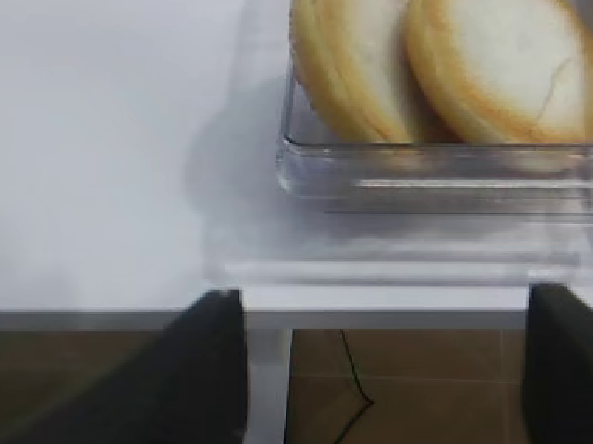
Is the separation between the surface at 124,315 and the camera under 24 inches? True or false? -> true
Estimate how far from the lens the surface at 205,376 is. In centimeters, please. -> 10
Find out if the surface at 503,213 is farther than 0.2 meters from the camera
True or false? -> true
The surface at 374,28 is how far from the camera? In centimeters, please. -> 28
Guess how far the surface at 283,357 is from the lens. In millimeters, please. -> 1081
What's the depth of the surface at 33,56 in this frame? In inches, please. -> 15
